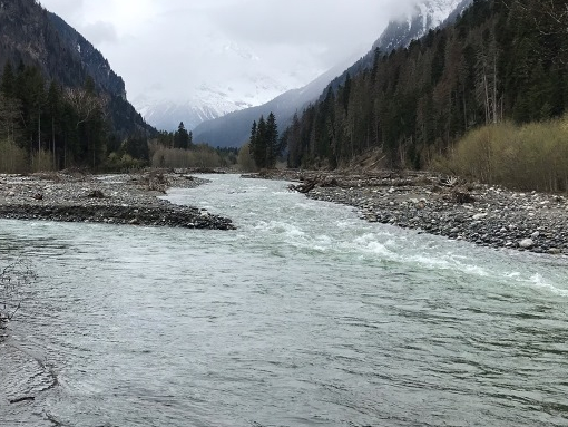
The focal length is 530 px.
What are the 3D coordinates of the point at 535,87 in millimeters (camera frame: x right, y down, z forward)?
(27931, -14216, 63881)

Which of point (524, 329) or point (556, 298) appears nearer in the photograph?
point (524, 329)

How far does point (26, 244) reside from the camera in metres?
18.7

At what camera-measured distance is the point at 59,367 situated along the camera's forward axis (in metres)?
7.11

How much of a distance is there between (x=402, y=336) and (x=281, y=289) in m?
4.13

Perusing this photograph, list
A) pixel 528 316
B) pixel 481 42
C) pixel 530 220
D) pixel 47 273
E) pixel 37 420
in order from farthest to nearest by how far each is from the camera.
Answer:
pixel 481 42
pixel 530 220
pixel 47 273
pixel 528 316
pixel 37 420

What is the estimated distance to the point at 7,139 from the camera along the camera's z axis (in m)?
62.4

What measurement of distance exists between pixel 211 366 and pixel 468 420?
335cm

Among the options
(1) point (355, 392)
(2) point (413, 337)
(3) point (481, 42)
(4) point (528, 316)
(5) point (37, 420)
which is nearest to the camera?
(5) point (37, 420)

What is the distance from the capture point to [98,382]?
6.72 m

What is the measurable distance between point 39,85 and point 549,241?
72.5 m

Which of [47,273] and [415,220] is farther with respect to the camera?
[415,220]

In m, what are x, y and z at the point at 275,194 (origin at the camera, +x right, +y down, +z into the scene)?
(-0.86, -1.68, 47.42)

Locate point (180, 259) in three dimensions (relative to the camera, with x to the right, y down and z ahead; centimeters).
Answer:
(-331, 146, 1681)

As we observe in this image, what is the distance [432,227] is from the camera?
2444 centimetres

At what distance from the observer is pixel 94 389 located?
21.3 ft

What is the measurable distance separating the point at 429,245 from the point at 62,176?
49590 mm

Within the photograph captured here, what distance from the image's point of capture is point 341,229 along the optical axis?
24.4 meters

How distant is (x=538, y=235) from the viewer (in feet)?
69.5

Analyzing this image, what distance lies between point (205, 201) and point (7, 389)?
32698 millimetres

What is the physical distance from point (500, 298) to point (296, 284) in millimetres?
4564

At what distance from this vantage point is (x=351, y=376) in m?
7.49
